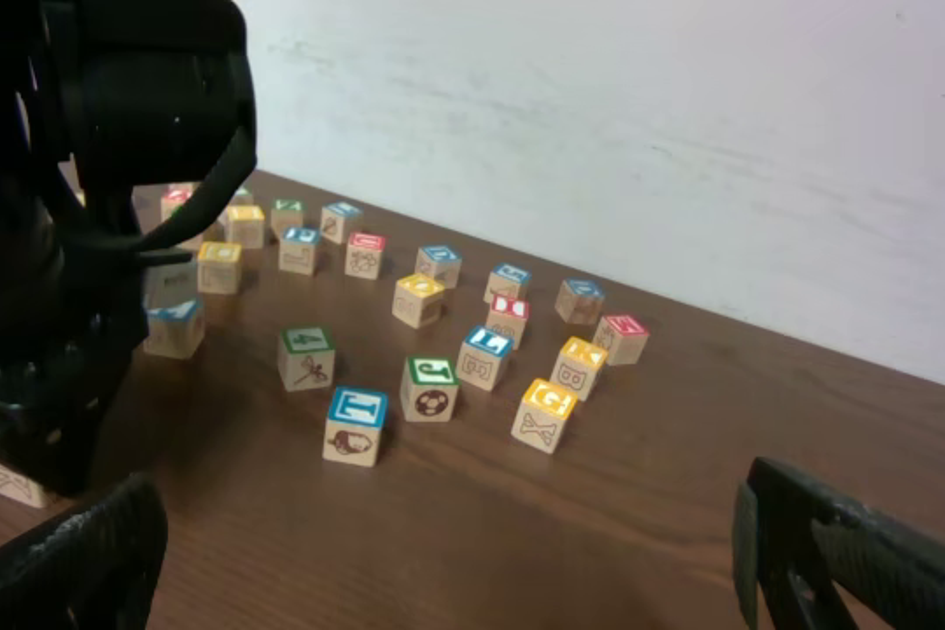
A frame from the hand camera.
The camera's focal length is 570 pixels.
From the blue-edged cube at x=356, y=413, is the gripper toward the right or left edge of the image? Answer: right
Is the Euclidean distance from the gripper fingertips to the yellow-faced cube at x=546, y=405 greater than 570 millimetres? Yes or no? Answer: No.
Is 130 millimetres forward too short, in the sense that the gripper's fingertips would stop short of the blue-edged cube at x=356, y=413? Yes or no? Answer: Yes.
